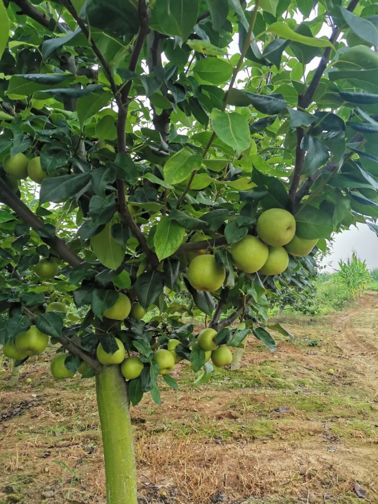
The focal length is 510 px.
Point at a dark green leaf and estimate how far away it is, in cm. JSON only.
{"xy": [258, 101], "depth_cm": 93.0}
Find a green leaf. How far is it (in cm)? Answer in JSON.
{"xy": [296, 37], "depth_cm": 84.0}
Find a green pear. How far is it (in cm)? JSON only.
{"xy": [276, 226], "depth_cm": 110.0}
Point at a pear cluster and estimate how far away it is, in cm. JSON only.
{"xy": [253, 251], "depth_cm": 115.2}
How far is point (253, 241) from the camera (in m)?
1.165
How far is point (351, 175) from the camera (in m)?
1.044
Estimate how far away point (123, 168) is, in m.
1.113
